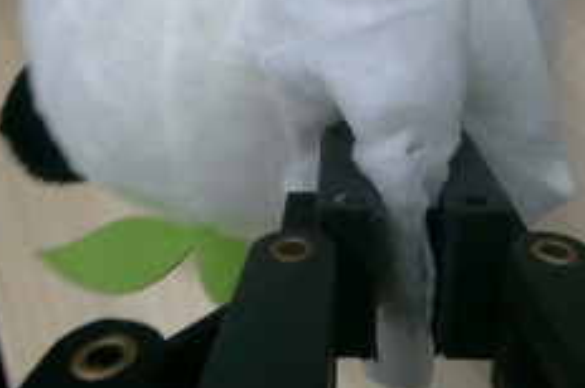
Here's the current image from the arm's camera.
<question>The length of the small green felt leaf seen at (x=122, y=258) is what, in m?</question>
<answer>Approximately 0.044 m</answer>
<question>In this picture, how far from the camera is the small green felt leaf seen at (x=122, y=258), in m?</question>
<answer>Approximately 0.187 m</answer>
